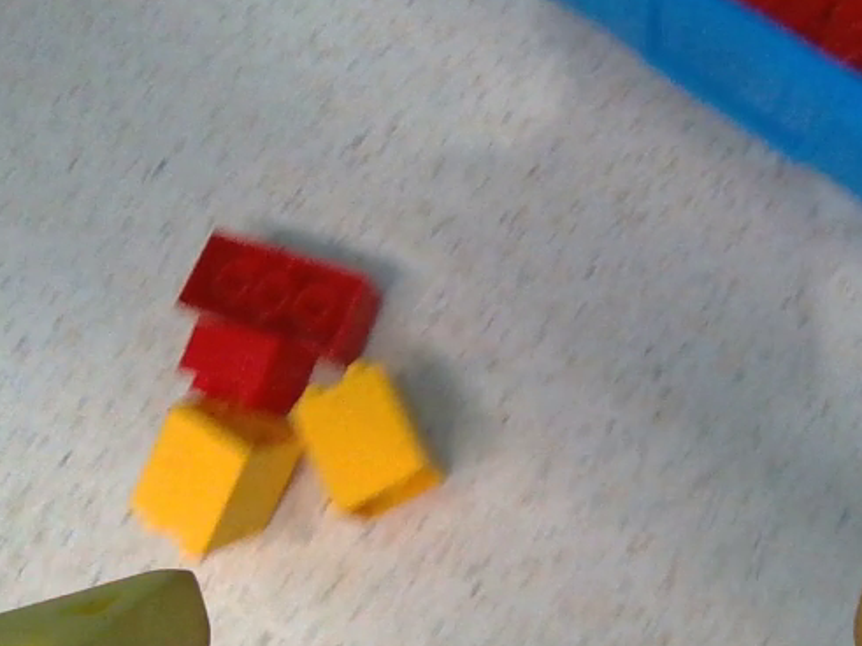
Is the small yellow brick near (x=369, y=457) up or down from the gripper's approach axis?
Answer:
Shift down.
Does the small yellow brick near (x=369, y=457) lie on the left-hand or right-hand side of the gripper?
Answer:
left
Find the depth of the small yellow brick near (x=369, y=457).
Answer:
Depth: 0.211 meters.
